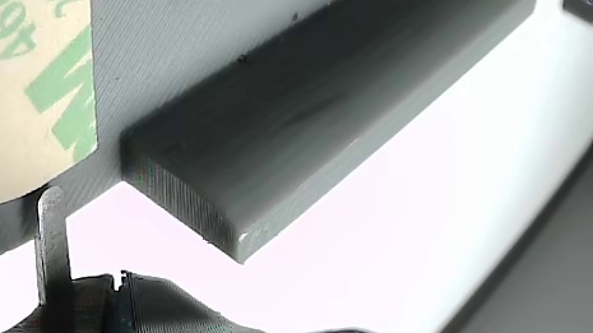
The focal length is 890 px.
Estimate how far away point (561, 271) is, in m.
0.765
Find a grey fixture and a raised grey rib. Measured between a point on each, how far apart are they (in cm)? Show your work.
Grey fixture: pixel (161, 14), depth ≈ 10.7 cm
Raised grey rib: pixel (325, 89), depth ≈ 12.3 cm
Offset in the image plane ≈ 2.4 cm
Depth offset = 12.3 − 10.7 = 1.6 cm
Straight-line distance = √(offset in the image plane² + depth offset²) = √(2.4² + 1.6²) = 2.9 cm
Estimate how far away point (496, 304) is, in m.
0.745
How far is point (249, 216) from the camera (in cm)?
10.6
